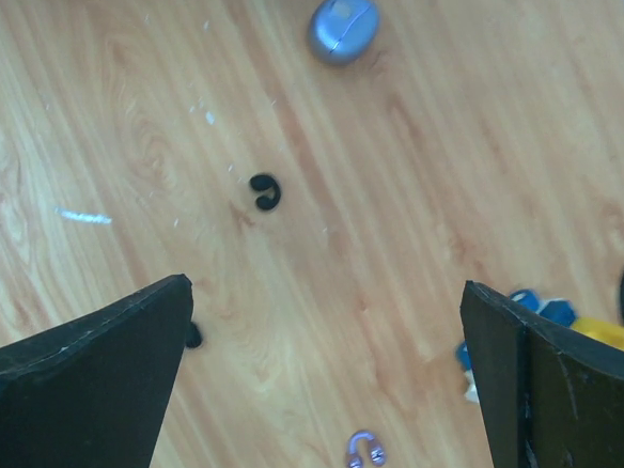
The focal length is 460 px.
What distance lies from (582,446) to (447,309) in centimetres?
31.2

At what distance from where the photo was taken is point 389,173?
0.37m

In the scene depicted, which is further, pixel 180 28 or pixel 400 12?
pixel 400 12

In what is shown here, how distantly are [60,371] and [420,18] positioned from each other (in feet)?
1.34

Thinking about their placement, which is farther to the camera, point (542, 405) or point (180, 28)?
point (180, 28)

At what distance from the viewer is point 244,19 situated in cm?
34.8

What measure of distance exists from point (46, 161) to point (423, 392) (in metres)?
0.31

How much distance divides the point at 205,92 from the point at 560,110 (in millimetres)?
341

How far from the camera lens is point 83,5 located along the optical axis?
1.033 ft

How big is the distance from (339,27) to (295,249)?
6.67 inches

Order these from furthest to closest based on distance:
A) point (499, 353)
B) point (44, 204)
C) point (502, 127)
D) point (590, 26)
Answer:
point (590, 26)
point (502, 127)
point (44, 204)
point (499, 353)

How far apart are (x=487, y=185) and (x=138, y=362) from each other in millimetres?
358

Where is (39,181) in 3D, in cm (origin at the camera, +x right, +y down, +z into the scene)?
(-16.9, -3.3, 29.4)

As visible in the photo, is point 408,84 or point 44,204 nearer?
point 44,204

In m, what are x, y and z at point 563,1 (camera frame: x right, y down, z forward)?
(0.264, -0.244, 0.459)

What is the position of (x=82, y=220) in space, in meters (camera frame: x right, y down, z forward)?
(-0.144, -0.008, 0.299)

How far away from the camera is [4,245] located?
0.933 ft

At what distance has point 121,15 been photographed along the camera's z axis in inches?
12.66

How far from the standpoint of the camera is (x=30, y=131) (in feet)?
0.97

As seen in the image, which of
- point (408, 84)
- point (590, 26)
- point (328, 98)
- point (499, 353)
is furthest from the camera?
point (590, 26)

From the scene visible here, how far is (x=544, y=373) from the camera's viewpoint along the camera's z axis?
83 millimetres

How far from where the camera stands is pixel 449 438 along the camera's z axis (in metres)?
0.36

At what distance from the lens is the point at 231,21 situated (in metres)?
0.34
